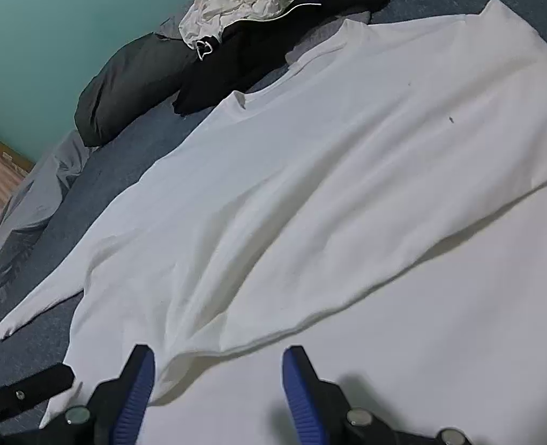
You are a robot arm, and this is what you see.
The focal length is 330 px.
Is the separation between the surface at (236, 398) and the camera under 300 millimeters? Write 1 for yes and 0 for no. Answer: 1
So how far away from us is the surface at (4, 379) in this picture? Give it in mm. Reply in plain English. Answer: It's roughly 374 millimeters from the lens.
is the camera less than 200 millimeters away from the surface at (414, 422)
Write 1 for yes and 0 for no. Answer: 1
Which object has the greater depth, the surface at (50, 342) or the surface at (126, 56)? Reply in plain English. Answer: The surface at (126, 56), I'd say.
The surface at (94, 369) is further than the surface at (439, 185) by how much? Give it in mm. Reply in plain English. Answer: 83 millimeters.
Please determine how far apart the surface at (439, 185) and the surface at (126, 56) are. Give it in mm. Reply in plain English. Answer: About 1010 millimeters apart.
